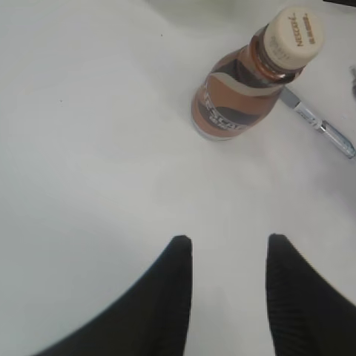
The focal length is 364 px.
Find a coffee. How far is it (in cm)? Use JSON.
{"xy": [246, 89], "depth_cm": 25.0}
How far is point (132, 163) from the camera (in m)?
0.33
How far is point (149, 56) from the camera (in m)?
0.35
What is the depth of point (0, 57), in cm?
30.6
